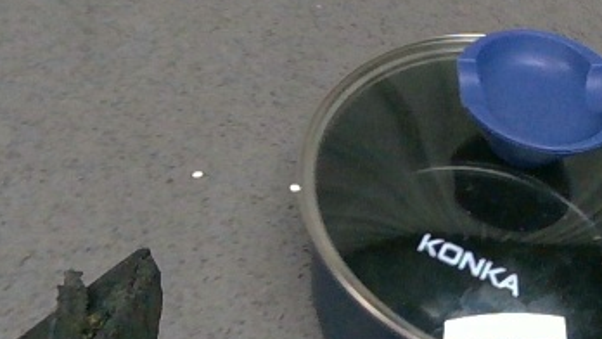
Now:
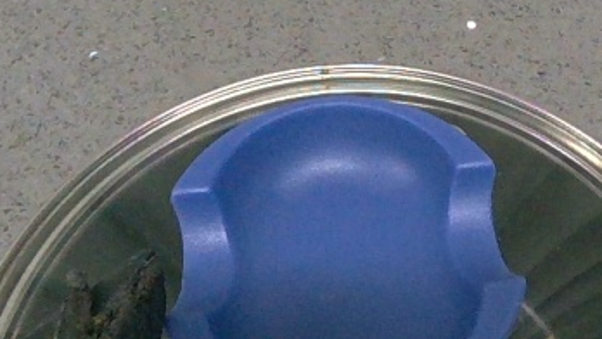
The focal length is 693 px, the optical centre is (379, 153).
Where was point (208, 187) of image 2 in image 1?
[479, 56]
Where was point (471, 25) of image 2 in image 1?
hidden
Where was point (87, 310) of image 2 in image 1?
on the gripper
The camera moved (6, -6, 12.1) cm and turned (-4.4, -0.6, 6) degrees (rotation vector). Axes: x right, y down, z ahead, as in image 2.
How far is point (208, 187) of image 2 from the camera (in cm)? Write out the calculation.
In image 1: (479, 56)
Lens distortion: small
Corrected for the turn = (479, 56) rotated by (4.4, 0.6, -6) degrees = (474, -10)
Shift in x = 474 - 208 = 266 px
Pixels from centre = 474 - 379 = 95 px
Depth = (focal length * move right - pixels from centre * move ahead) / shift = (693 * 6 - 95 * 12.1) / 266 = (4158 - 1149.5) / 266 = 3008.5 / 266 = 11.3 cm
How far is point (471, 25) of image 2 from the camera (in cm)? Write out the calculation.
In image 1: hidden, so can't triangulate
Depth ≈ 34.4 cm
